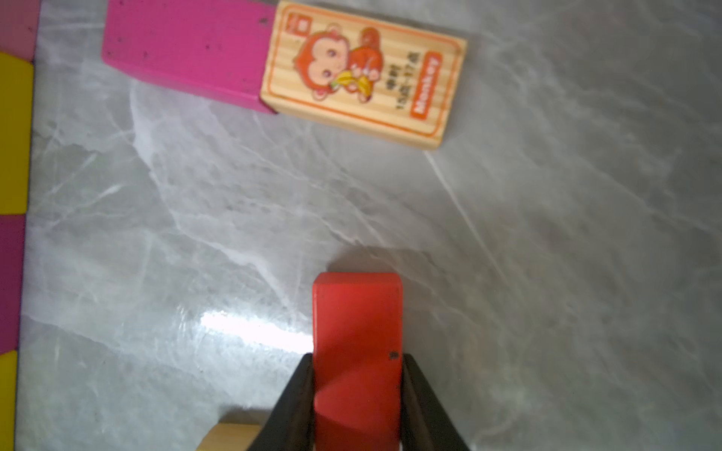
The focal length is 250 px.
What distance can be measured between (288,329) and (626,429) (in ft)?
0.42

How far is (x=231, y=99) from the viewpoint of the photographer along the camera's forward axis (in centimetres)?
9.0

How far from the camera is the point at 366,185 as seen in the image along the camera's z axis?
0.10 m

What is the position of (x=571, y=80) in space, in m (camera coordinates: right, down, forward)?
(0.072, -0.045, 0.085)

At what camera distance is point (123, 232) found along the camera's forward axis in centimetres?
10.9

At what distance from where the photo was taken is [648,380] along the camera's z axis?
0.292ft

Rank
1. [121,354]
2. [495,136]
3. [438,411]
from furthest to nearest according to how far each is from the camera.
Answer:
[121,354] > [495,136] > [438,411]

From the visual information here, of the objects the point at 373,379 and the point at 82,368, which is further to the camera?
the point at 82,368

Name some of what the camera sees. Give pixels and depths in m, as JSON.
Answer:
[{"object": "red block", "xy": [357, 331], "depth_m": 0.084}, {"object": "monkey-print block", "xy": [363, 74], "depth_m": 0.079}]

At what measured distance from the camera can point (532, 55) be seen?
8.6cm

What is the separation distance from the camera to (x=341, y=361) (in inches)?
3.30

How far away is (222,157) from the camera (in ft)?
0.33

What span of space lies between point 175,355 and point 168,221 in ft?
0.18

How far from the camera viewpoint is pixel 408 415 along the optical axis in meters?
0.08

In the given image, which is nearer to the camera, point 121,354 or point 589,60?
point 589,60

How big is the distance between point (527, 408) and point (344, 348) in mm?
73

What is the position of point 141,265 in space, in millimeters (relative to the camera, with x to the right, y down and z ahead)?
(-93, 16, 109)

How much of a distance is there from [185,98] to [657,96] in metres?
0.17
